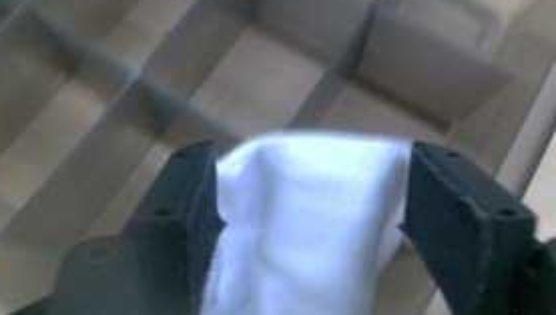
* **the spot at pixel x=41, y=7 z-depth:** 17.6 centimetres
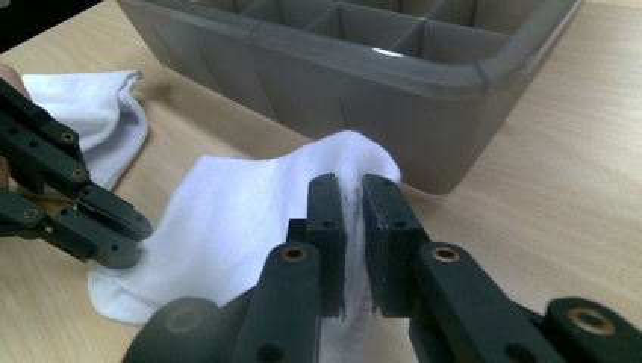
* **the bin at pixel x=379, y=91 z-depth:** 12.8 centimetres
